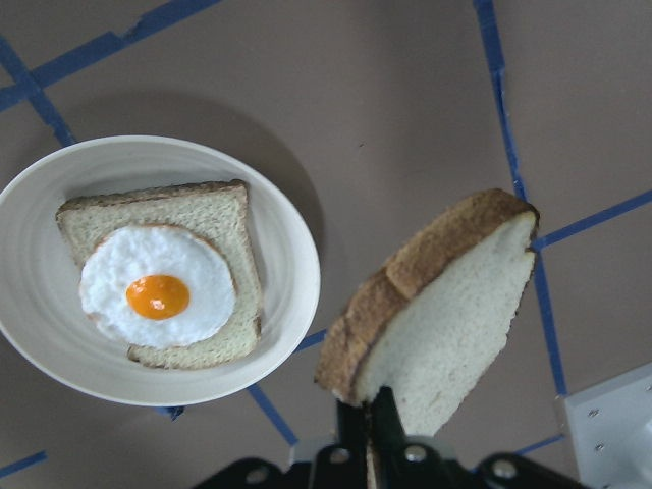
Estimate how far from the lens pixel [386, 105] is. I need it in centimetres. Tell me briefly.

About 28.3 cm.

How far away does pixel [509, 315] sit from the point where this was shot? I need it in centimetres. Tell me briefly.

Maybe 20.0 cm.

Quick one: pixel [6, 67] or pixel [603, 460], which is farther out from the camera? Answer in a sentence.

Pixel [603, 460], it's more distant.

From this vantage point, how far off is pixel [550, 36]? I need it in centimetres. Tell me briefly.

Close to 27.8 cm.

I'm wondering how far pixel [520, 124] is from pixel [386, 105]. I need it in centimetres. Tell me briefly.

About 9.1 cm apart.

